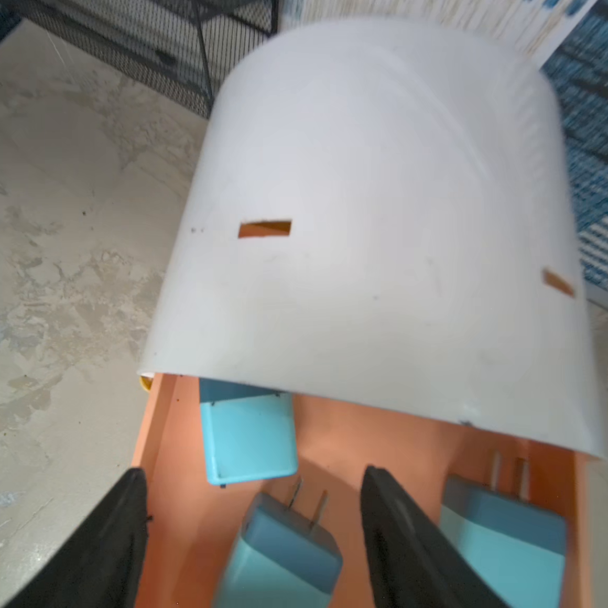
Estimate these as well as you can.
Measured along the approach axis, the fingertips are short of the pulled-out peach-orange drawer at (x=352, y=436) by 68 mm.
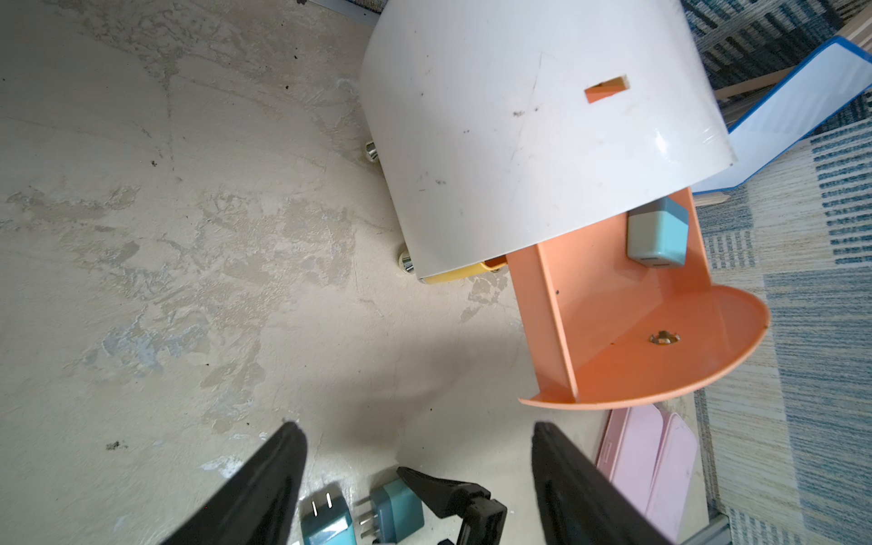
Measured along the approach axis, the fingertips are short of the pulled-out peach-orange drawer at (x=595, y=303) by 126 mm.
